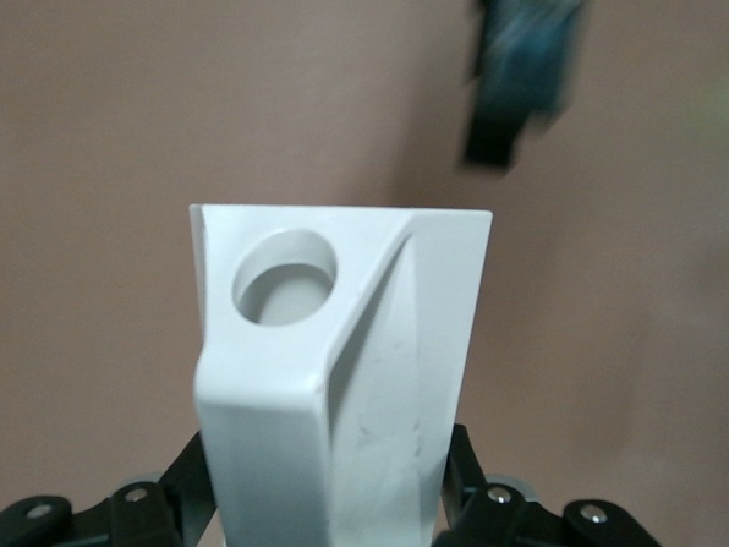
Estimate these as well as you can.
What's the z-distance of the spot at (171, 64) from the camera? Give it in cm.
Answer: 53.0
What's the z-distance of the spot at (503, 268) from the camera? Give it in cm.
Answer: 55.1
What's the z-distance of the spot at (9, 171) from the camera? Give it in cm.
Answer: 50.1
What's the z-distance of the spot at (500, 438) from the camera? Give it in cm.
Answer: 53.5
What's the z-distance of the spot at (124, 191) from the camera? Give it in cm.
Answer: 51.3
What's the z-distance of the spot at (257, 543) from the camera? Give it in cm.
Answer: 10.6
